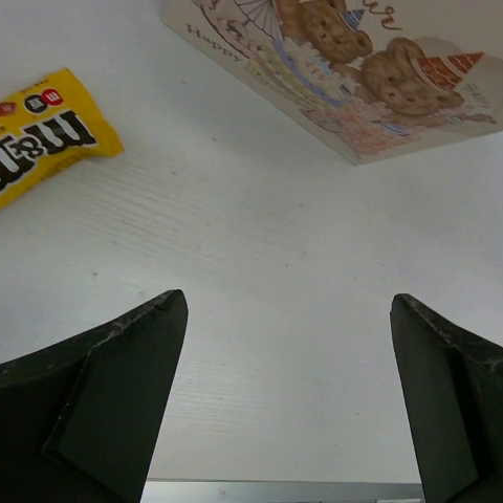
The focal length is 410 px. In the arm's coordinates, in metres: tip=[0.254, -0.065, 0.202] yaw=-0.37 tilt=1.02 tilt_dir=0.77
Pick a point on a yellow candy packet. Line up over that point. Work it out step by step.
Yellow candy packet: pixel (30, 141)
Going straight down, the gripper lands at: (152, 277)
Offset right in the picture: about -0.077 m
Offset up in the picture: about 0.083 m
Picture right, in the arm's axes = (cos(yaw), sin(yaw)) = (cos(-0.37), sin(-0.37)) = (0.932, -0.362)
Picture up, in the arm's axes = (-sin(yaw), cos(yaw)) = (0.362, 0.932)
Move = offset right * picture right + offset up * picture up = -0.077 * (0.932, -0.362) + 0.083 * (0.362, 0.932) = (-0.042, 0.105) m
Goal = tip + move = (0.254, -0.065) + (-0.042, 0.105) = (0.212, 0.040) m
Distance to move = sqrt((-0.042)^2 + 0.105^2) = 0.113 m
Lined up before moving (within 0.02 m)? 0.113 >= 0.02, so no
